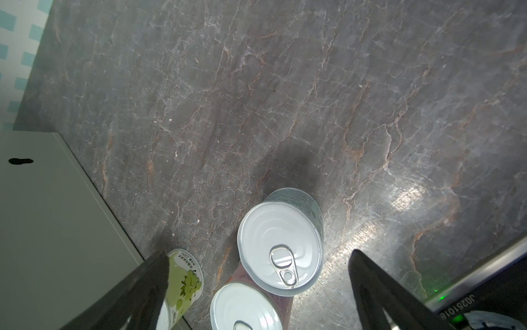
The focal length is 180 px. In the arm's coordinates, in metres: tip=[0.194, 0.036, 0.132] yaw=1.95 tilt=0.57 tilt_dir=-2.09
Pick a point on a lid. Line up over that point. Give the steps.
Lid: at (242, 310)
Going straight down, the gripper lands at: (285, 220)
Offset right in the picture ≈ -0.040 m
Offset up in the picture ≈ -0.084 m
Picture right, in the arm's axes = (cos(yaw), sin(yaw)) = (cos(1.95), sin(1.95)) = (-0.370, 0.929)
Picture up, in the arm's axes = (-sin(yaw), cos(yaw)) = (-0.929, -0.370)
Move = offset right × picture right + offset up × picture up = -0.040 × (-0.370, 0.929) + (-0.084) × (-0.929, -0.370) = (0.093, -0.006) m
Goal = tip + move = (0.194, 0.036) + (0.093, -0.006) = (0.287, 0.030) m
Length of the move = √(0.093² + (-0.006)²) = 0.093 m
Lined up before moving (within 0.02 m)? 0.093 ≥ 0.02, so no
